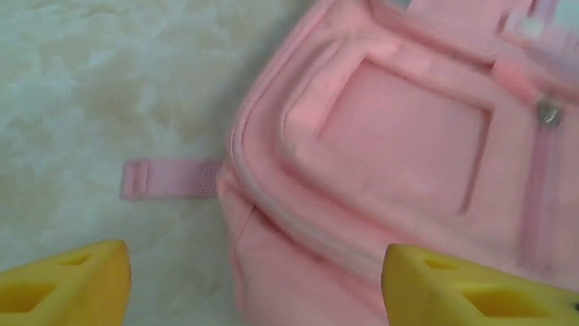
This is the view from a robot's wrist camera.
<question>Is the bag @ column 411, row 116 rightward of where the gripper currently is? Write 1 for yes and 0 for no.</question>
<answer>1</answer>
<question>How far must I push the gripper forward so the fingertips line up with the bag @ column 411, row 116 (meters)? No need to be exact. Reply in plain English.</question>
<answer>Depth-wise, along the approach, the bag @ column 411, row 116 lies in front of the fingers by 0.11 m.</answer>
